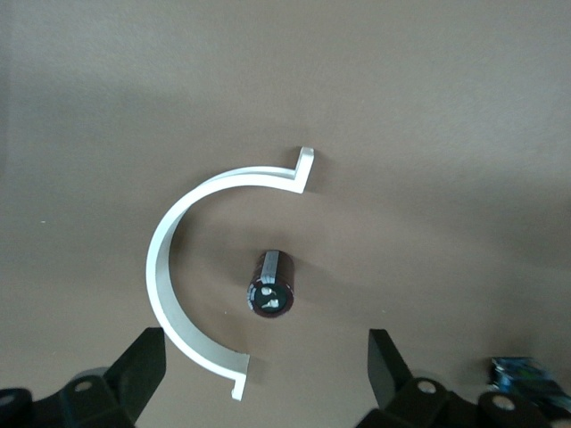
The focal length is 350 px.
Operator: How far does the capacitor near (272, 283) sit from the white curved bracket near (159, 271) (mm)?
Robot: Roughly 88 millimetres.
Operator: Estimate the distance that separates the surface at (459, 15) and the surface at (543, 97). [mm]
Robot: Roughly 76 millimetres.
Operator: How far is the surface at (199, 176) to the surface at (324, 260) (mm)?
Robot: Roughly 109 millimetres.
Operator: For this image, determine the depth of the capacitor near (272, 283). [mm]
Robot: Roughly 212 millimetres.
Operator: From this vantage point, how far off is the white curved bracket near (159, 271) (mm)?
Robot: Roughly 245 millimetres.
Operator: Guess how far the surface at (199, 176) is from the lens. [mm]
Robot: Roughly 243 millimetres.
